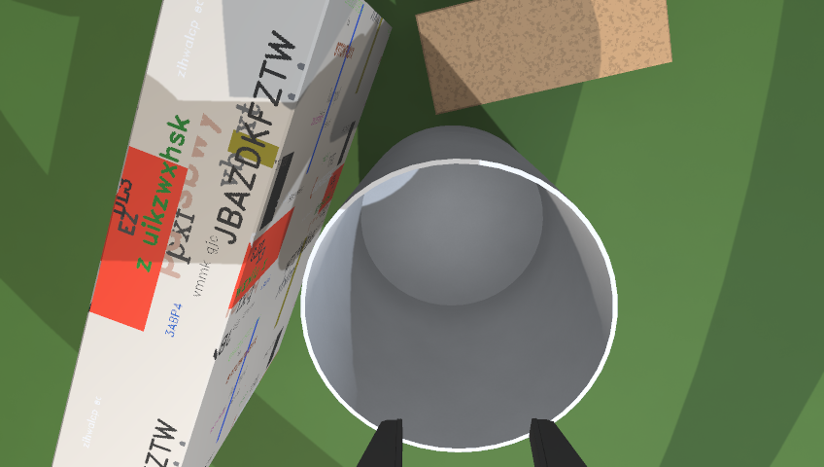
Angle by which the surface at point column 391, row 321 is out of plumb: 0 deg
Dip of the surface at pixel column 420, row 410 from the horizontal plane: 90 deg
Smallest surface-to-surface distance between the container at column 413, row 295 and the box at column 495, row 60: 0.8 cm
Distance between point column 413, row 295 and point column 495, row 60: 14.0 cm
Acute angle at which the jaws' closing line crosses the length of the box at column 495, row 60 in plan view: 12 deg
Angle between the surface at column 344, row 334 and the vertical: 0 deg
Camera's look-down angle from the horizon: 74 deg
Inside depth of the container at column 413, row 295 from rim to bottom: 13.2 cm
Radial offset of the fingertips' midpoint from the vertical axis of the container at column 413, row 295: 0.5 cm
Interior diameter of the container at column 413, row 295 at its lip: 10.5 cm
